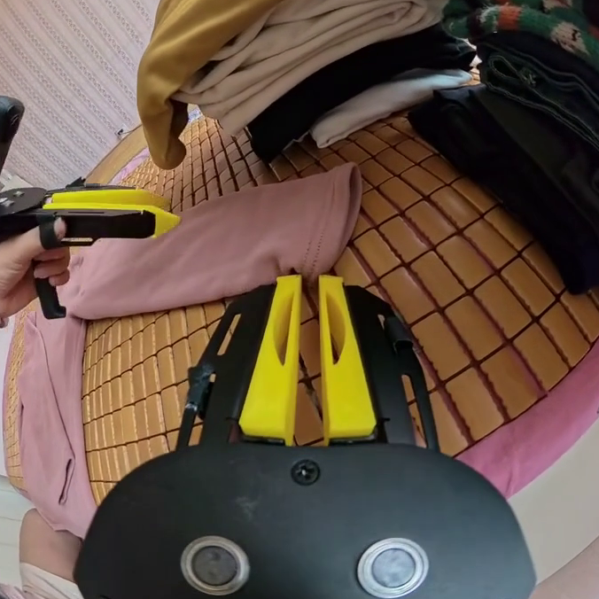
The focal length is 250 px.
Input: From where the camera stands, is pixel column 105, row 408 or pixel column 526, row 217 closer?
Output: pixel column 526, row 217
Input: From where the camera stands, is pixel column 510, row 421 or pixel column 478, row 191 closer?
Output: pixel column 510, row 421
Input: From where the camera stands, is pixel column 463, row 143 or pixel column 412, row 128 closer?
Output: pixel column 463, row 143
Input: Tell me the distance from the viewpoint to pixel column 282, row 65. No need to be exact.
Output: 171 mm
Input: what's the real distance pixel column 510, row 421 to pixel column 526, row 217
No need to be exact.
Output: 138 mm
